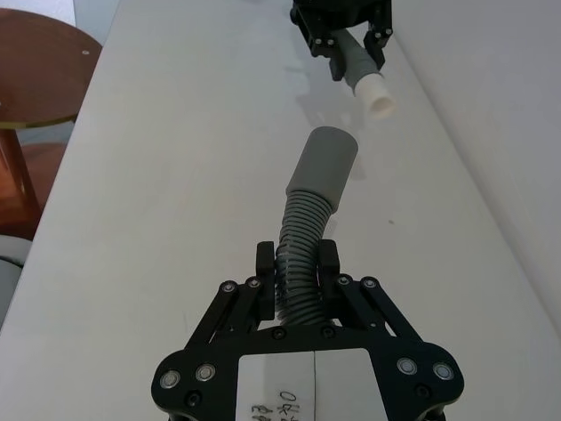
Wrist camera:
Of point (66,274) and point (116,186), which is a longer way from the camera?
Point (116,186)

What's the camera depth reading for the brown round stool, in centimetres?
71.5 cm

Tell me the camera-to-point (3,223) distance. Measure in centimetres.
90.2 cm

